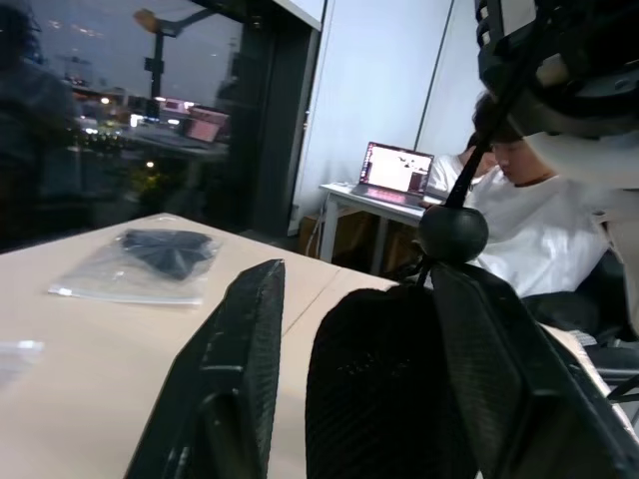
Input: Does the spot at x=510, y=274 appear deeper in the image than the spot at x=551, y=129?
Output: Yep
Input: is the spot at x=260, y=277 closer than 4 cm to the camera
Output: Nope
Input: how far away is the spot at x=338, y=448 from the camera in this shot
Answer in cm.
Output: 11 cm
Input: Okay, the spot at x=81, y=273 versus the spot at x=355, y=324: which one's closer to the camera?
Output: The spot at x=355, y=324
